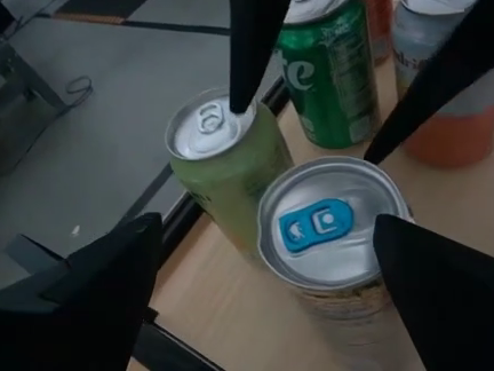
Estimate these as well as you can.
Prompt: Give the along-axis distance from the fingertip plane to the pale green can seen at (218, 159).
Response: 8.5 cm from the fingertips.

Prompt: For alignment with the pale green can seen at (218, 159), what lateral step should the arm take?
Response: Best guess: 2.0 cm left.

